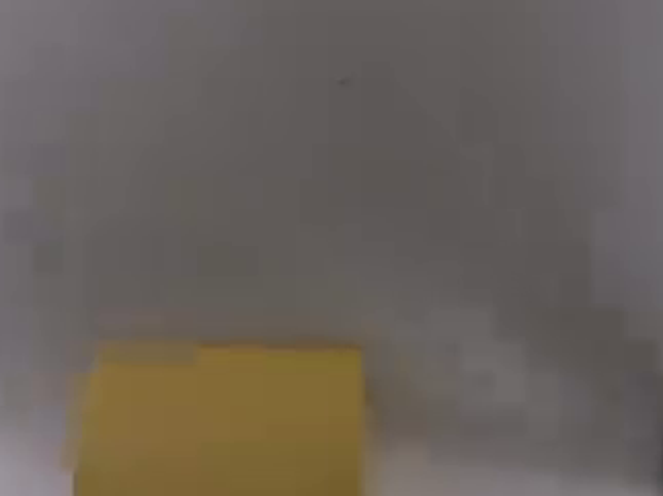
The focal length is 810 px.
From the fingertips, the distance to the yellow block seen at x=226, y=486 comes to 1.1 cm.
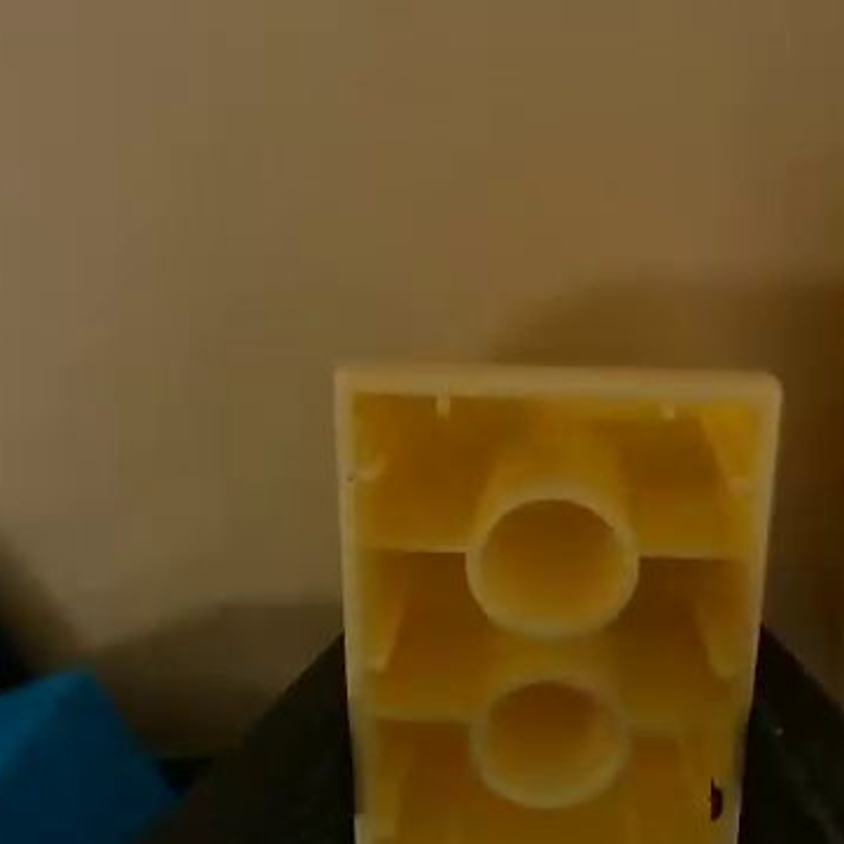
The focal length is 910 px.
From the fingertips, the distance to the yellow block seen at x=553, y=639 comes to 2.4 cm.
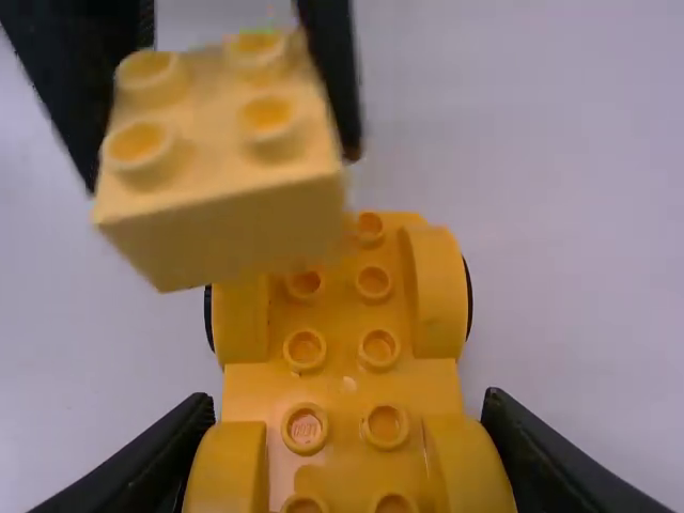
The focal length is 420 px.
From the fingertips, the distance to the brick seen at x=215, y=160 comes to 6.5 cm.
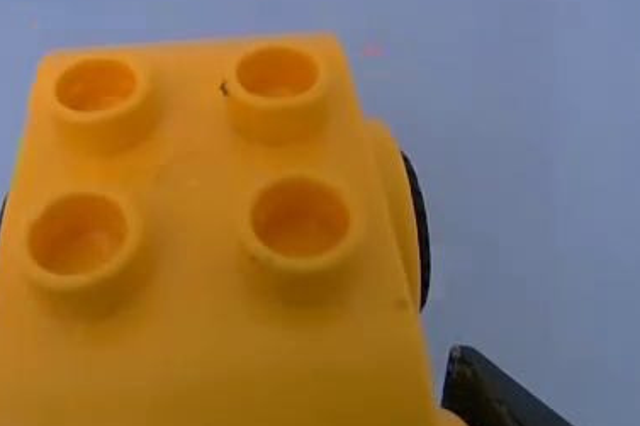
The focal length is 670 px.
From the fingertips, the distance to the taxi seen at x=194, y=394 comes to 4.7 cm.
